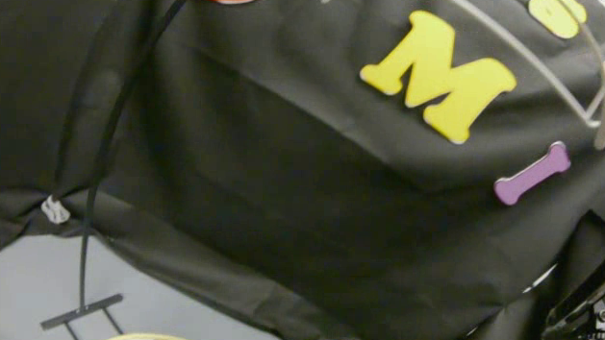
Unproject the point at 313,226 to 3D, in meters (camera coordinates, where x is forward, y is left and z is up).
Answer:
(0.851, -0.029, -0.179)

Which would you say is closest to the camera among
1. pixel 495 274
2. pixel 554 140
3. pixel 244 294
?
pixel 554 140

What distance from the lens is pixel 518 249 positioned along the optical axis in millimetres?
745

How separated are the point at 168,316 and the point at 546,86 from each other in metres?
1.356

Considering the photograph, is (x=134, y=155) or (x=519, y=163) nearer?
(x=519, y=163)

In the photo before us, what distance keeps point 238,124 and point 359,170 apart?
0.341 meters

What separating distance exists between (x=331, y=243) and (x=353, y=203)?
162 mm

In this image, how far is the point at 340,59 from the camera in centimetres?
68.9

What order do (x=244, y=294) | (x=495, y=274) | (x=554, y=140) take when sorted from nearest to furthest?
1. (x=554, y=140)
2. (x=495, y=274)
3. (x=244, y=294)

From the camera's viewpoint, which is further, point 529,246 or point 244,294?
point 244,294

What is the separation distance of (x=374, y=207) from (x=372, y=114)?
27.9 cm

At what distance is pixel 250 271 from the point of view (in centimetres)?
97.3

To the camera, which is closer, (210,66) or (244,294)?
(210,66)

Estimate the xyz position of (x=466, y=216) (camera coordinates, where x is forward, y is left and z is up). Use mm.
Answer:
(754, -450, -129)

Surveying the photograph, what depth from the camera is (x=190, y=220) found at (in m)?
0.941

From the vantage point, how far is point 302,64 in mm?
710

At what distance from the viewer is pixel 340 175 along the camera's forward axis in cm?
78.3

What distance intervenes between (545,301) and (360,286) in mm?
612

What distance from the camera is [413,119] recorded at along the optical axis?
701 millimetres

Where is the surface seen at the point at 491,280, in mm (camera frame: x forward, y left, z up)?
(776, -601, -370)

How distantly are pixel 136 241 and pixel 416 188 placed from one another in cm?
94.7

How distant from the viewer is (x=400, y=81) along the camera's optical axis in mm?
673

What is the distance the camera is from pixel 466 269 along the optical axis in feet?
2.609
